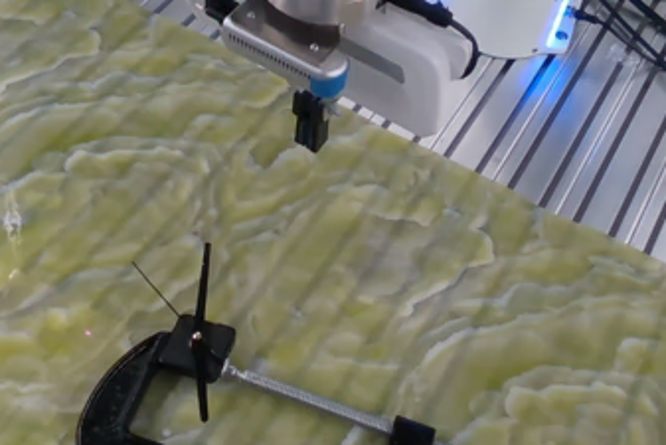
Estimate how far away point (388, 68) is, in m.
0.555
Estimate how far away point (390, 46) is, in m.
0.537
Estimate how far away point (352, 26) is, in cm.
54.3
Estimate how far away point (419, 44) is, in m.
0.535
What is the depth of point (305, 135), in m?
0.665
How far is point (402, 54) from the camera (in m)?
0.536
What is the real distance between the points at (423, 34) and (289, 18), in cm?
8.4
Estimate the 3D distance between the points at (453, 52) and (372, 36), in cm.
5.0
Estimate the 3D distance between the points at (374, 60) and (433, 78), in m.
0.043
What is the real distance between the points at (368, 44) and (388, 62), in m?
0.016
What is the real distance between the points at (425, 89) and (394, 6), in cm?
5.4
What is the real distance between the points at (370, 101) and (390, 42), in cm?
5.7
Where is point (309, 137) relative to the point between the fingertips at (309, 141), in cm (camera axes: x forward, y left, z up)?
-2.0, -0.1, 0.2
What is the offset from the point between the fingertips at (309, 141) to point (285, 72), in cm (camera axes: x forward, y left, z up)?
-6.2, 1.3, 4.6
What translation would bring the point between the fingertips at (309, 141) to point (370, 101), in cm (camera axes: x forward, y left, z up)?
-10.3, -4.6, 2.2
